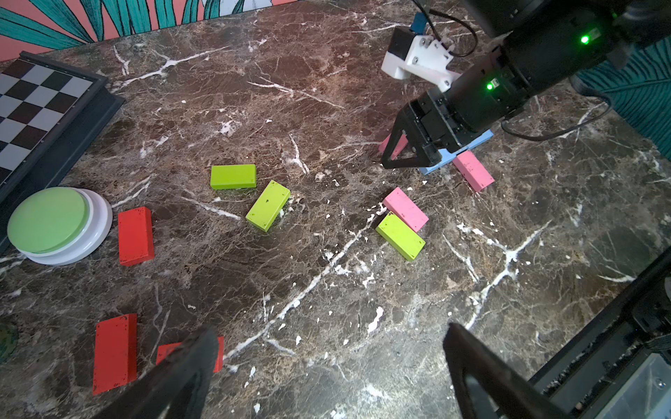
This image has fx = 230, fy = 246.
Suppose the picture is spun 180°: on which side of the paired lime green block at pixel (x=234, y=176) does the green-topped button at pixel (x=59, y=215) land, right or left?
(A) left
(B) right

B

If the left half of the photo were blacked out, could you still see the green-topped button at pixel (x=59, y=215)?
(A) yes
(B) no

B

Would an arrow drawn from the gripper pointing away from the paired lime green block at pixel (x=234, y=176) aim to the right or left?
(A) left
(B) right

B

